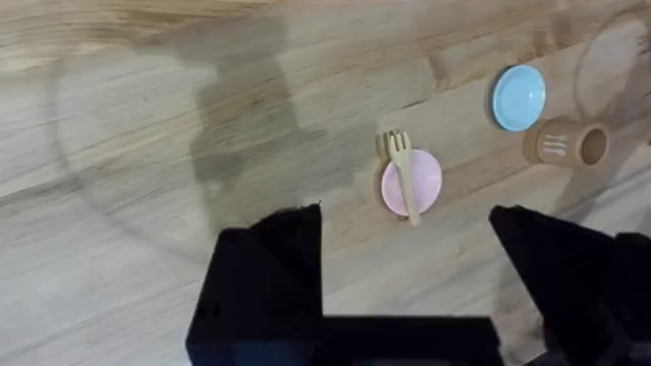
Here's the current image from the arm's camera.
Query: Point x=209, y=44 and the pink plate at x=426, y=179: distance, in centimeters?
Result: Around 27.9 centimeters, point to point.
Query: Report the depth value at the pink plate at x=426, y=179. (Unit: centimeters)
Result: Roughly 44.2 centimeters.
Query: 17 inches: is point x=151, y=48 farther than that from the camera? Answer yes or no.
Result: No.
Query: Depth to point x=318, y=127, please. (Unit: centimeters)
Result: Roughly 39.4 centimeters.
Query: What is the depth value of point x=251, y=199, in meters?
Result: Depth: 0.389 meters.
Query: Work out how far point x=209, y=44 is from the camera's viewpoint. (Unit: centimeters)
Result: It's roughly 34.5 centimeters from the lens.
